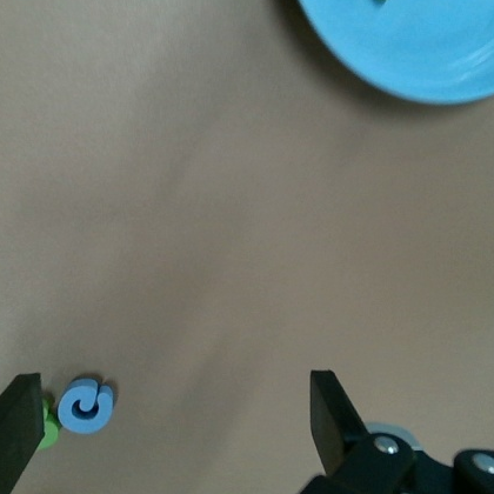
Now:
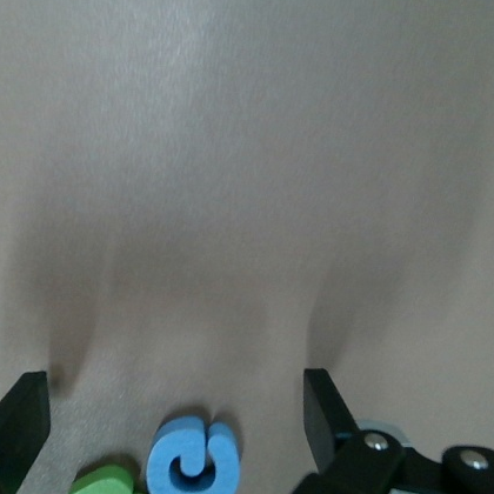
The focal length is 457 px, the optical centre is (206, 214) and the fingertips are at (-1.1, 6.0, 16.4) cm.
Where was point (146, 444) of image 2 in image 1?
[61, 389]
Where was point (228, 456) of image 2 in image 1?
[107, 404]
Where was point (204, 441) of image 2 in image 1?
[95, 394]
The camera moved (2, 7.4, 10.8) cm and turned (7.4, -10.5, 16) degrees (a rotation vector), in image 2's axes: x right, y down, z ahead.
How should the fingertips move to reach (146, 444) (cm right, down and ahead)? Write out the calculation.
In image 1: (61, 389)
Lens distortion: small
With the camera's turn undone = (61, 389) rotated by (-7.4, 10.5, -16) degrees = (205, 477)
Parallax in x = 205 − 146 = 59 px
Pixels from centre = 205 − 206 = -1 px
Depth = (focal length × move right − pixels from centre × move ahead) ÷ parallax = (457 × 2 − (-1) × 10.8) ÷ 59 = (914 − (-10.8)) ÷ 59 = 924.8 ÷ 59 = 15.7 cm
Right of the camera = (x − centre x) × depth ÷ focal length = (146 − 206) × 15.7 ÷ 457 = -2.1 cm
Down from the camera = (y − centre y) × depth ÷ focal length = (444 − 214) × 15.7 ÷ 457 = 7.9 cm
Offset = (right, down, depth) − fingertips = (-2.1, 7.9, 15.7) − (-1.1, 6.0, 16.4) = (-1.0, 1.9, -0.7) cm
Between the fingers? no
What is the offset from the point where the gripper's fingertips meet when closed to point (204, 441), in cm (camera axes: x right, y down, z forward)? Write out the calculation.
In image 1: (95, 394)
Lens distortion: small
With the camera's turn undone = (95, 394) rotated by (-7.4, 10.5, -16) degrees = (240, 475)
Parallax in x = 240 − 204 = 36 px
Pixels from centre = 240 − 206 = 34 px
Depth = (focal length × move right − pixels from centre × move ahead) ÷ parallax = (457 × 2 − 34 × 10.8) ÷ 36 = (914 − 367.2) ÷ 36 = 546.8 ÷ 36 = 15.2 cm
Right of the camera = (x − centre x) × depth ÷ focal length = (204 − 206) × 15.2 ÷ 457 = -0.1 cm
Down from the camera = (y − centre y) × depth ÷ focal length = (441 − 214) × 15.2 ÷ 457 = 7.6 cm
Offset = (right, down, depth) − fingertips = (-0.1, 7.6, 15.2) − (-1.1, 6.0, 16.4) = (1.0, 1.6, -1.2) cm
Between the fingers? maybe
